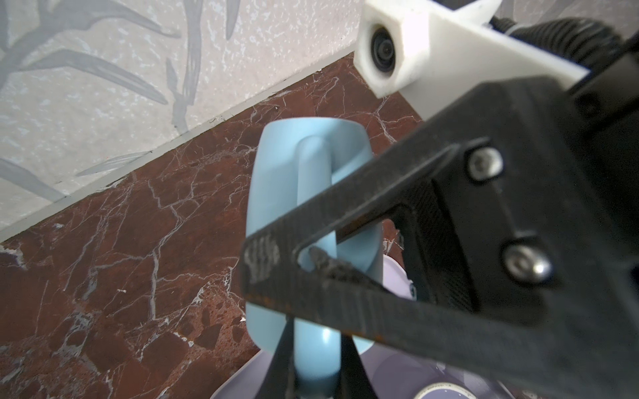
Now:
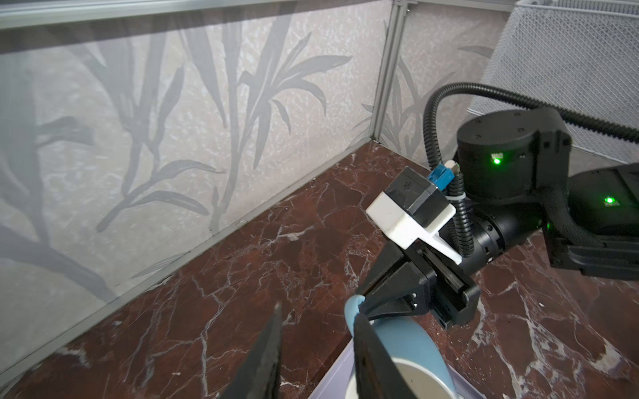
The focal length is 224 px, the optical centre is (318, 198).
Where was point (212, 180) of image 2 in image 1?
[160, 48]
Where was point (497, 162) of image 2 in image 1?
moved
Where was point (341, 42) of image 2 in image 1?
out of view
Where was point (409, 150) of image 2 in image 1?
hidden
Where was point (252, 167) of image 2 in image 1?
[225, 36]
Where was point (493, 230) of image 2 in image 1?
moved
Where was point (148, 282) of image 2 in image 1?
[99, 183]
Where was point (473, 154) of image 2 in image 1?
moved
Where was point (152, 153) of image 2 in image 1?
out of view
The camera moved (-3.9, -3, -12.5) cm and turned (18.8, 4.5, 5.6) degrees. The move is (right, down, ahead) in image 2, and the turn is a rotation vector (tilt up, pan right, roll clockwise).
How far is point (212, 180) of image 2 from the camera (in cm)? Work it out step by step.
Match in image 1: (160, 48)
Lens distortion: small, but non-square pixels can throw off triangulation
Estimated depth ~ 45.6 cm
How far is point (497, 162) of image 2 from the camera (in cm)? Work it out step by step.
Match in image 1: it moved, so can't triangulate
Estimated depth ~ 18.1 cm
